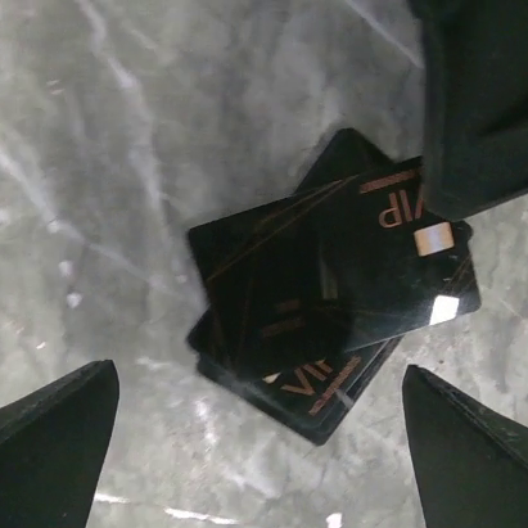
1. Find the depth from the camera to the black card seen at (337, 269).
The camera is separated from the black card seen at (337, 269) by 17.9 centimetres.
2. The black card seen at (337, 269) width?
The real-world width of the black card seen at (337, 269) is close to 5.4 centimetres.
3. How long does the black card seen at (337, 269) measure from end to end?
Taking its longest dimension, the black card seen at (337, 269) measures about 8.6 centimetres.
